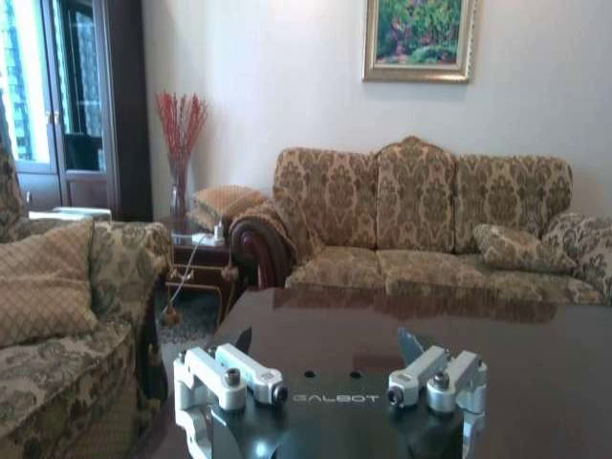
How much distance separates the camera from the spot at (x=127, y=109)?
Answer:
2420 millimetres
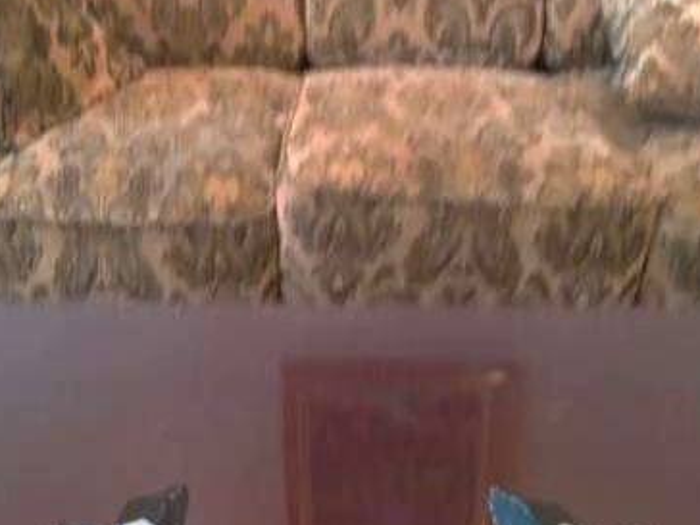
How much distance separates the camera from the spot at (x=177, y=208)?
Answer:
944 millimetres
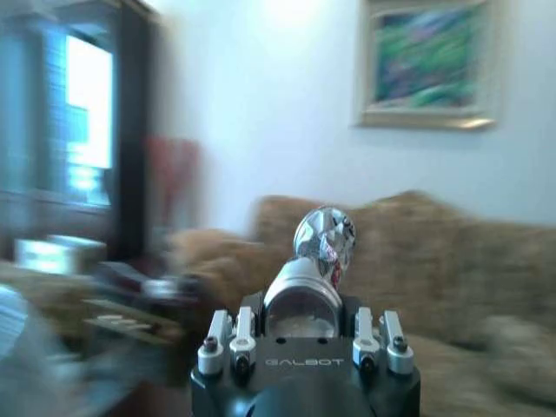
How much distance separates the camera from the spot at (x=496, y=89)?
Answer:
1205 millimetres
